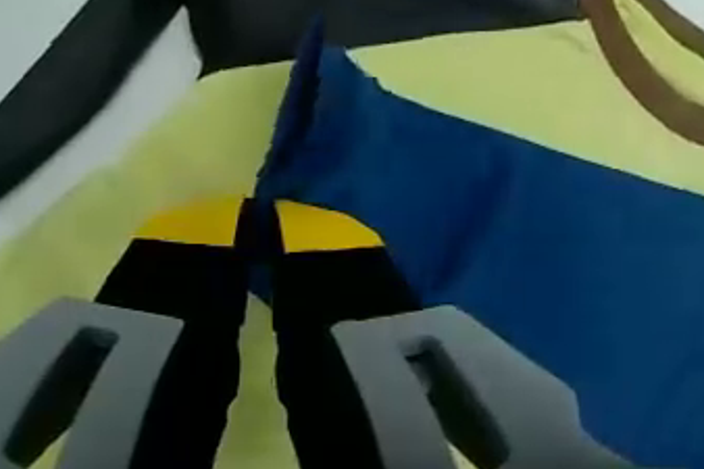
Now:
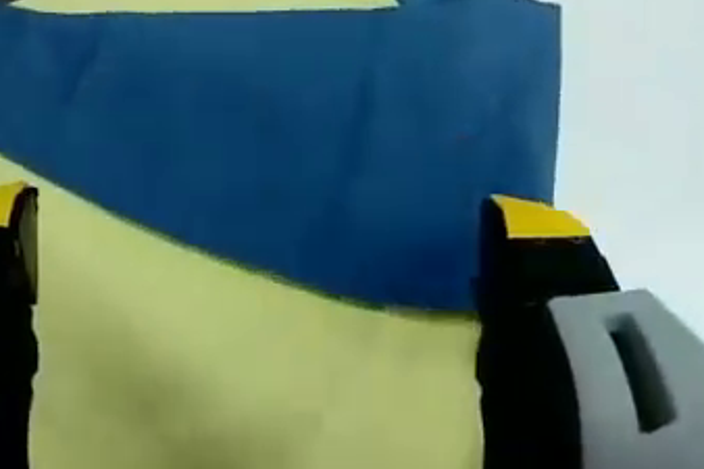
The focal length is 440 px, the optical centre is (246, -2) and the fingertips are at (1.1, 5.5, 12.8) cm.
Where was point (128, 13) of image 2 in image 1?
[529, 147]
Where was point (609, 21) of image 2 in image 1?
out of view
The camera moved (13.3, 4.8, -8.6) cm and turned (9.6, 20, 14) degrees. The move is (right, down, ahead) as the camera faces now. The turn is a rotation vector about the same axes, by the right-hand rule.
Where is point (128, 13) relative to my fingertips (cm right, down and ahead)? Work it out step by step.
In image 1: (529, 147)
Lens distortion: too large to triangulate
Depth ≈ 23.4 cm
Right of the camera ≈ -6.5 cm
Down from the camera ≈ 0.8 cm
From the fingertips = (right, down, depth) − fingertips = (-6.5, 0.8, 23.4) − (1.1, 5.5, 12.8) = (-7.6, -4.7, 10.6) cm
Would closing now pinch that exact spot? no
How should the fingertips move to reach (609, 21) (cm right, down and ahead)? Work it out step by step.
In image 1: out of view, so can't triangulate
Depth ≈ 17.4 cm
Right of the camera ≈ 19.2 cm
Down from the camera ≈ 1.2 cm
From the fingertips = (right, down, depth) − fingertips = (19.2, 1.2, 17.4) − (1.1, 5.5, 12.8) = (18.1, -4.3, 4.6) cm
Would closing now pinch that exact spot? no
